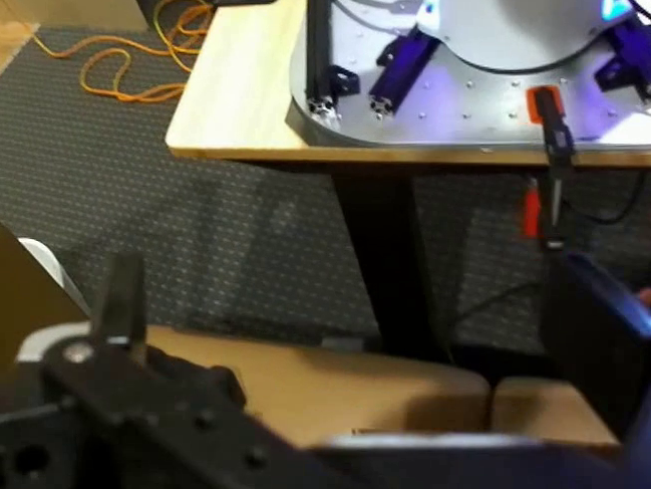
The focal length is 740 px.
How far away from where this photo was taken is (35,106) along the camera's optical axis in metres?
1.863

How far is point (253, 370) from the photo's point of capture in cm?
95.4

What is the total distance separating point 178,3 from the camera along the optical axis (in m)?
1.980

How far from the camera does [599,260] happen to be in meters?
1.412

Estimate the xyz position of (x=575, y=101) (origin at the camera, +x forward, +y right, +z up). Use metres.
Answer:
(0.677, 0.213, 0.125)

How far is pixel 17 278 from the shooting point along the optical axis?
2.915ft

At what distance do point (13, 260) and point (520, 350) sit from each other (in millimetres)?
838

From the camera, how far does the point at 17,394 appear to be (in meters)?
0.110

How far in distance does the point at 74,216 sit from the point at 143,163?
0.656 feet

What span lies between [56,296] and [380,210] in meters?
0.457

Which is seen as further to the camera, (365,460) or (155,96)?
(155,96)

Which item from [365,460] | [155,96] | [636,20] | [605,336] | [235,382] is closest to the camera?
[365,460]

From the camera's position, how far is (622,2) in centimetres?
69.1

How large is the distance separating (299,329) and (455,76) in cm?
72.0

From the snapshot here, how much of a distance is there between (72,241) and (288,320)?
0.547 meters

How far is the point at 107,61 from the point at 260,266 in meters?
0.852

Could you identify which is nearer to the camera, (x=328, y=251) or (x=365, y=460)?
(x=365, y=460)

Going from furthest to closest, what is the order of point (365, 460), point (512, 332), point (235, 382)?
point (512, 332), point (235, 382), point (365, 460)

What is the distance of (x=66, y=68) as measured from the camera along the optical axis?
193.6 centimetres

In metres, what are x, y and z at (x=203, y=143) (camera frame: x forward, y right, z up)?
(0.759, -0.128, 0.106)

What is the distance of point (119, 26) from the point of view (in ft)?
6.493

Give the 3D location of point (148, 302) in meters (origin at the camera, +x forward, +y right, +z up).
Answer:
(1.432, -0.350, -0.116)

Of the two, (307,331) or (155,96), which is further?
(155,96)
